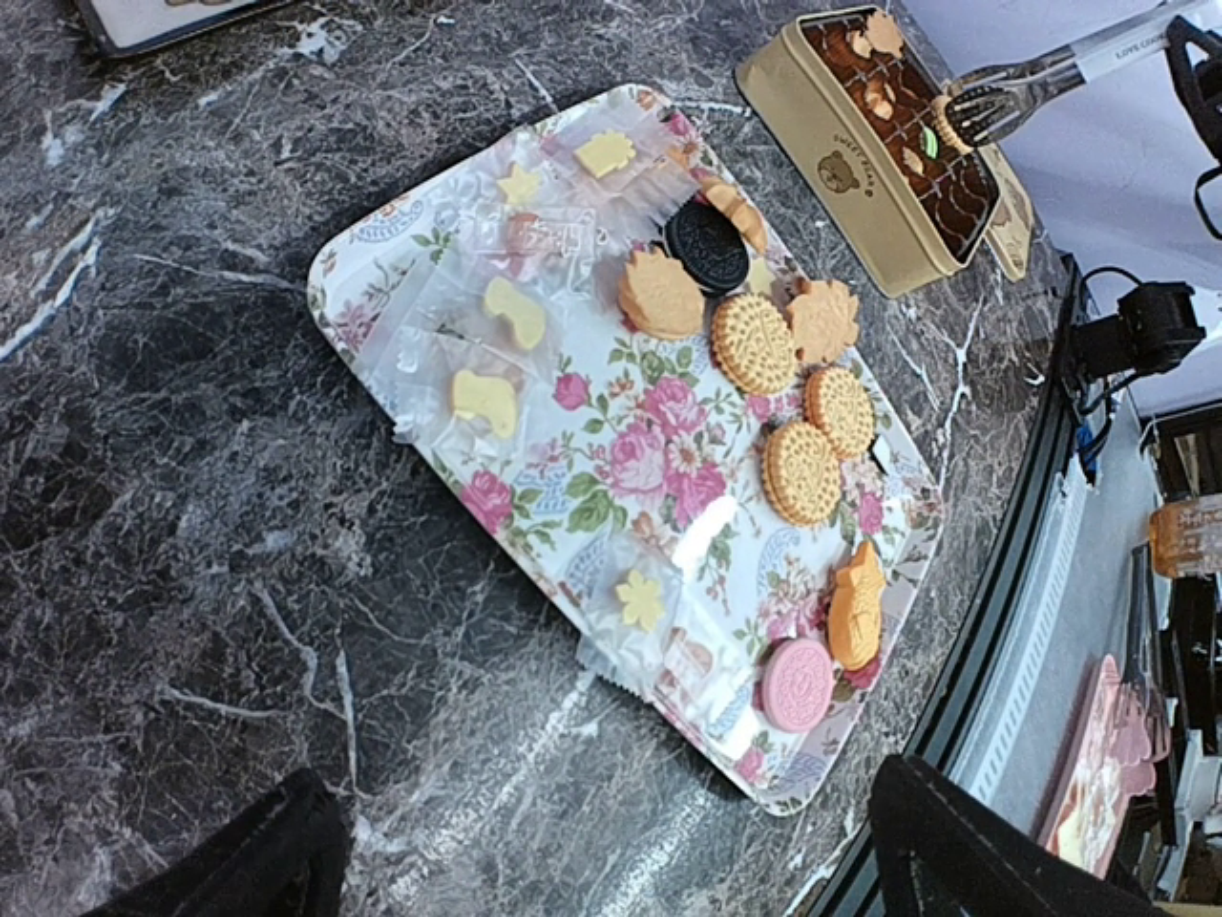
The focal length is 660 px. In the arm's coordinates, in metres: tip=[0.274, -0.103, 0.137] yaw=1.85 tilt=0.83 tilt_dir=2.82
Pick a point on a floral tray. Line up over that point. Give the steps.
Floral tray: pixel (652, 444)
Spot straight below the gripper: (407, 709)
Error right in the image ≈ 0.095 m
Error up in the image ≈ 0.098 m
Image right, in the arm's axes = (cos(yaw), sin(yaw)) = (cos(1.85), sin(1.85)) = (-0.276, 0.961)
Image up, in the arm's axes = (-sin(yaw), cos(yaw)) = (-0.961, -0.276)
Move = error right × image right + error up × image up = 0.095 × (-0.276, 0.961) + 0.098 × (-0.961, -0.276) = (-0.120, 0.064) m
Goal = tip + move = (0.274, -0.103) + (-0.120, 0.064) = (0.154, -0.039) m
Length of the move = √((-0.120)² + 0.064²) = 0.136 m
Lined up before the move (within 0.02 m)? 0.136 ≥ 0.02, so no
